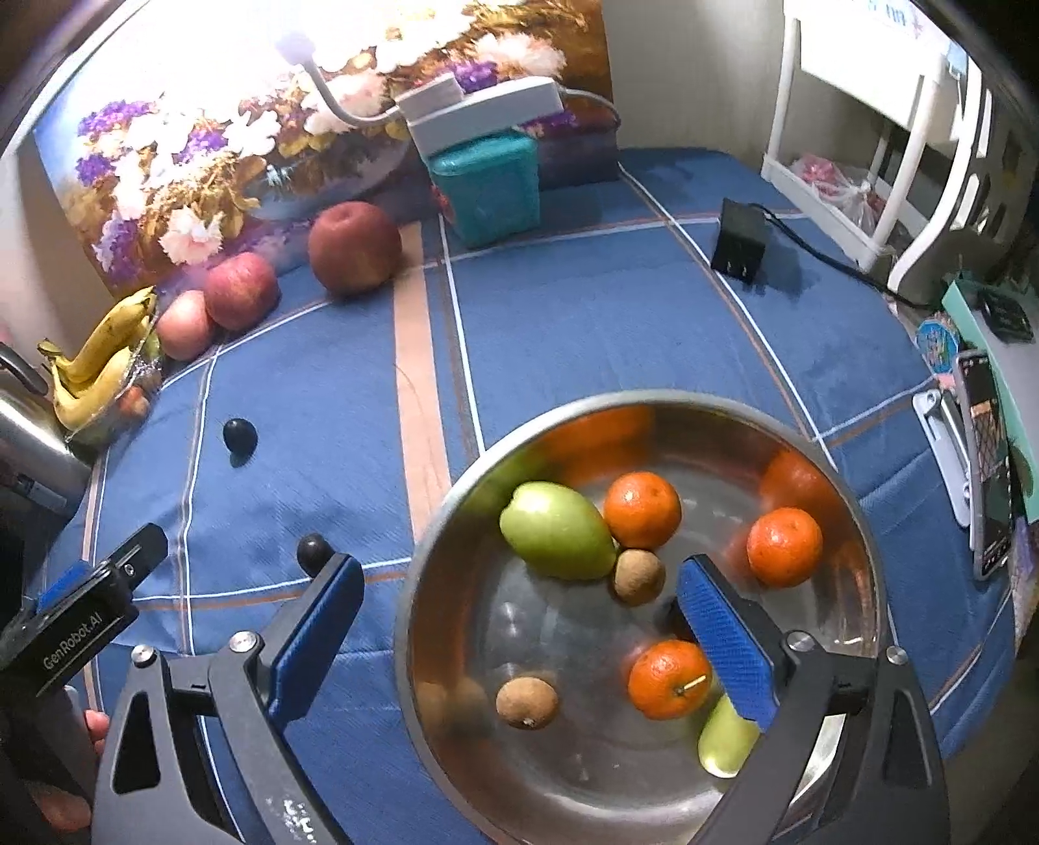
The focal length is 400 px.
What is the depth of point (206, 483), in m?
0.23
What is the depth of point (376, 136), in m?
0.25
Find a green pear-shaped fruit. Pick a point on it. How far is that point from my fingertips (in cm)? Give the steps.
Where the fingertips would meet: pixel (520, 556), depth ~ 12.9 cm
Green pear-shaped fruit: pixel (550, 523), depth ~ 16.1 cm
Ahead = object depth - fingertip depth = 16.1 - 12.9 = 3.2 cm
Right of the fingertips ~ 1.2 cm
Down from the fingertips ~ -0.5 cm
Total distance = sqrt(ahead**2 + right**2 + down**2) = sqrt(3.2**2 + 1.2**2 + (-0.5)**2) = 3.5 cm
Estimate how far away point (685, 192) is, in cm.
31.4
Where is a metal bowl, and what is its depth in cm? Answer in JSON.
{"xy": [608, 775], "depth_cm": 13.6}
